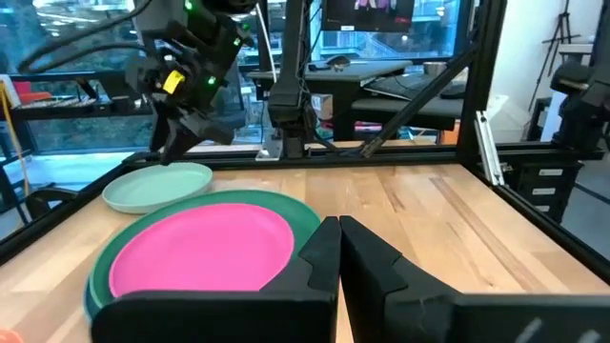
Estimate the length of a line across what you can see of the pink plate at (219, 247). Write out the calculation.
Actual size ≈ 19.6 cm
Edge pixels: (119, 252), (293, 244)
Size in pixels = sqrt((293 - 119)^2 + (252 - 244)^2) = 174 px
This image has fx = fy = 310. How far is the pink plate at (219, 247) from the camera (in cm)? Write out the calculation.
Depth = focal length * actual size / size in pixels = 310 * 19.6 / 174 = 34.9 cm
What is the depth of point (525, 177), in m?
0.63
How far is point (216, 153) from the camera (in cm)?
68.4
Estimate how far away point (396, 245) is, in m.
0.39
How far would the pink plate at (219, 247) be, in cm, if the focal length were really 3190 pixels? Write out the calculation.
Depth = focal length * actual size / size in pixels = 3190 * 19.6 / 174 = 359.3 cm
